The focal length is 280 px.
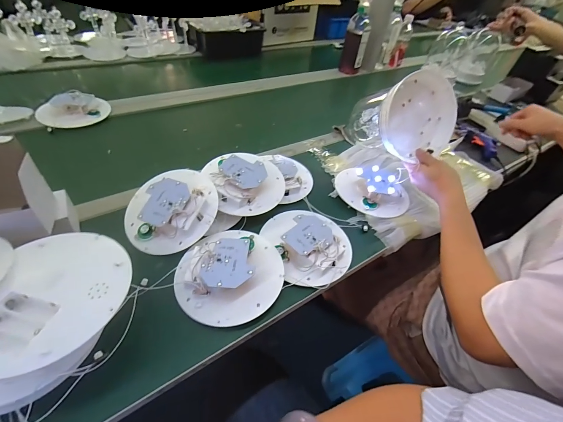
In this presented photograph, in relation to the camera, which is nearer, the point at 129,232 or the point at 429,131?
the point at 129,232

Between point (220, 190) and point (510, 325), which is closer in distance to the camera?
point (510, 325)

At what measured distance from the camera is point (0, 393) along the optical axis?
24.3 centimetres

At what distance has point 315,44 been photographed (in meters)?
1.29

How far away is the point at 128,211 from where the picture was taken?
45.0 centimetres

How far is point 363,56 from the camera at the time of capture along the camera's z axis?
101.0 centimetres

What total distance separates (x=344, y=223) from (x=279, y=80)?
27.70 inches

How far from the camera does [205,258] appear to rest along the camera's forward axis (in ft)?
1.26

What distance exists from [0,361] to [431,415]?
1.197 feet

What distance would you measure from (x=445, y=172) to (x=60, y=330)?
54.9 cm

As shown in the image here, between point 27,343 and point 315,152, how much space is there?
569 millimetres

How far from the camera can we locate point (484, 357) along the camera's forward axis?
1.184ft

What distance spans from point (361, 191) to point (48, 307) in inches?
19.40

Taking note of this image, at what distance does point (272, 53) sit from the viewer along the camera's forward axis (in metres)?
1.17

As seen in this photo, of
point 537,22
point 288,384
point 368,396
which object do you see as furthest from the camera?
point 537,22

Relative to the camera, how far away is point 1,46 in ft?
2.46

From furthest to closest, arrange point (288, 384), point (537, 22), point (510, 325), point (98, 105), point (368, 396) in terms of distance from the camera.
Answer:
point (537, 22), point (98, 105), point (288, 384), point (510, 325), point (368, 396)

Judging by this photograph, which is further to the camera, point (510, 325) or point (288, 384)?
point (288, 384)

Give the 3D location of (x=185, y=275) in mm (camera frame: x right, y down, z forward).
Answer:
(-130, 87, 376)

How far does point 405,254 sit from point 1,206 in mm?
925

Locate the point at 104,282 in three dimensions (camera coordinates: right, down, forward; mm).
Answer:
(-181, 74, 284)

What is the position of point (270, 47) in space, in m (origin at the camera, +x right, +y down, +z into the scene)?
(-0.044, -0.673, 1.140)

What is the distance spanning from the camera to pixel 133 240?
0.42 meters
